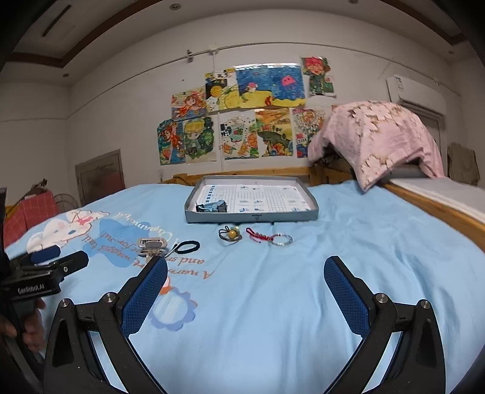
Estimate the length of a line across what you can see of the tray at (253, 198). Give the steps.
Physical size ≈ 37.6 cm
Edge pixels: (187, 199), (315, 199)
Size in pixels = 315 - 187 = 128 px
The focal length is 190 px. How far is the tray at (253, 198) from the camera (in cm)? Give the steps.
Depth = focal length · physical size / size in pixels = 190 · 37.6 / 128 = 55.8 cm
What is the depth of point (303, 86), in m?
1.147
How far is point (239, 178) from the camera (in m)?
0.675
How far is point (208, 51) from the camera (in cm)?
113.1
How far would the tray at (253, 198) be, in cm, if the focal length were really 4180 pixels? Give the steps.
Depth = focal length · physical size / size in pixels = 4180 · 37.6 / 128 = 1227.9 cm
